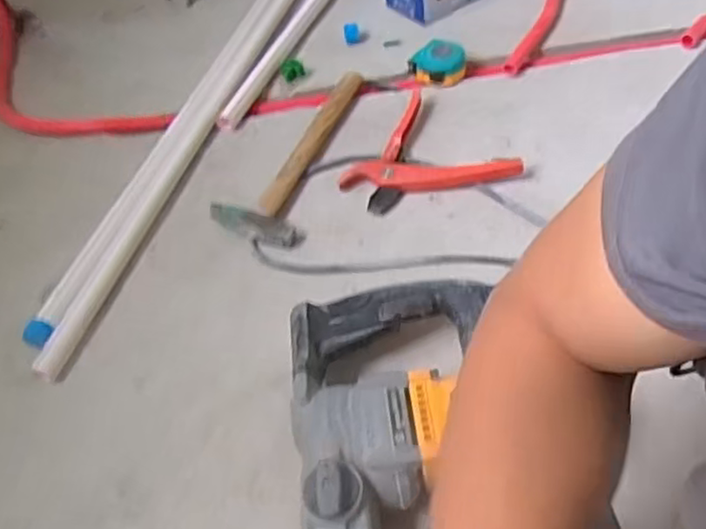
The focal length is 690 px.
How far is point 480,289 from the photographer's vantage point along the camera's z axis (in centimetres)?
63.6

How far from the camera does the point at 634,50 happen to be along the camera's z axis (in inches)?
37.58

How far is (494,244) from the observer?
754 mm

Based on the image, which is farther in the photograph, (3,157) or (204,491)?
(3,157)

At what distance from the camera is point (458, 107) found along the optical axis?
912 mm

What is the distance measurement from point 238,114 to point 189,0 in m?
0.370

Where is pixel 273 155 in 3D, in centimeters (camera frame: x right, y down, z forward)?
(-10.5, -14.6, 92.8)

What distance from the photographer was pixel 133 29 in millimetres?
1165

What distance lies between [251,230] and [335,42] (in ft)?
1.353

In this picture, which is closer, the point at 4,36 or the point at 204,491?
the point at 204,491

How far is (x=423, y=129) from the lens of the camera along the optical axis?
2.915 feet

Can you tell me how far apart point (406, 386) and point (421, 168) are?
1.109 ft

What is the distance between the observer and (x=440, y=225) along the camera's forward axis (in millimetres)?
794

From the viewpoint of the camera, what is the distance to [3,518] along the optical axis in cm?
61.9

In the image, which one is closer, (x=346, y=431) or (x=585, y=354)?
(x=585, y=354)

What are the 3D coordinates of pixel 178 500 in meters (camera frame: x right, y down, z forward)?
(-0.153, 0.208, 0.615)

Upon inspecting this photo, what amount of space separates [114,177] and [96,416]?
0.377m

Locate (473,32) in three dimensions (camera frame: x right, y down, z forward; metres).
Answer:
(0.192, -0.371, 1.098)

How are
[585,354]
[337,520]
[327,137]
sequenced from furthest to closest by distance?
1. [327,137]
2. [337,520]
3. [585,354]

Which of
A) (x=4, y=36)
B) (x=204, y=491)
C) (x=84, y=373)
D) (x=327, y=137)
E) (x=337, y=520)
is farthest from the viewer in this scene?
(x=4, y=36)

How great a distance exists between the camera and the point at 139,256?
2.670ft

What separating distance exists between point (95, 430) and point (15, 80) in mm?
644

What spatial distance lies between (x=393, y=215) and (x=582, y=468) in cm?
52.7
